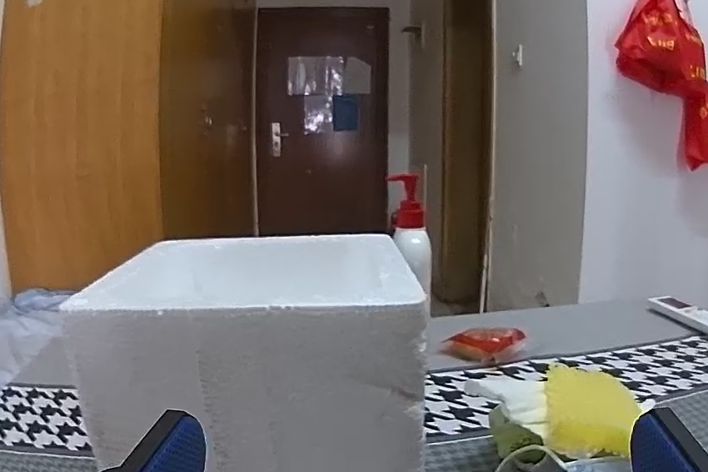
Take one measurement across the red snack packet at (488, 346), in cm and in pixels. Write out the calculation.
Physical size ≈ 8.4 cm
Opposite edges: (443, 346), (518, 346)
Size in pixels = 518 − 443 = 75 px
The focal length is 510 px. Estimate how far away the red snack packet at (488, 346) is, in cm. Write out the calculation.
Depth = focal length × physical size / size in pixels = 510 × 8.4 / 75 = 57.1 cm
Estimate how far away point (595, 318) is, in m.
0.67
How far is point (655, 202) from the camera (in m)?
1.57
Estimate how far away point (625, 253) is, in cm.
158.9
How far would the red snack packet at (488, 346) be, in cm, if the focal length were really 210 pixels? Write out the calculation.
Depth = focal length × physical size / size in pixels = 210 × 8.4 / 75 = 23.5 cm
